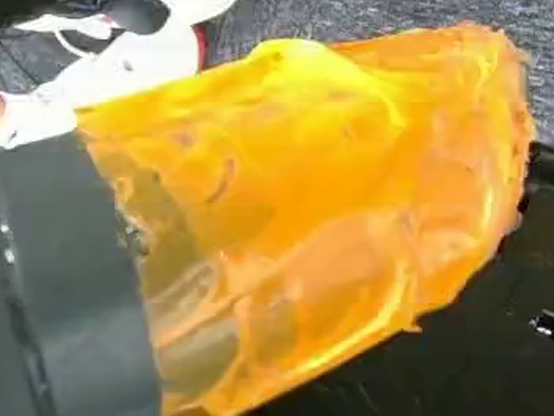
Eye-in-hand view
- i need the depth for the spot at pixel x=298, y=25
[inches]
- about 26.9 inches
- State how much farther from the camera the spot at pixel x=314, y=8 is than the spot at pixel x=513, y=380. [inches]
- about 20.7 inches
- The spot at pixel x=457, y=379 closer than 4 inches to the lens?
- no
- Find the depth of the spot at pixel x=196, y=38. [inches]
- about 28.5 inches
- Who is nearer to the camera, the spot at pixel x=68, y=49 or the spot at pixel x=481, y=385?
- the spot at pixel x=481, y=385
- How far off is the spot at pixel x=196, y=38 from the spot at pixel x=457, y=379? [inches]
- about 24.9 inches
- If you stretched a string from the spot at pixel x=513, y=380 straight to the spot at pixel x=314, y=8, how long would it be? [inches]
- about 22.8 inches
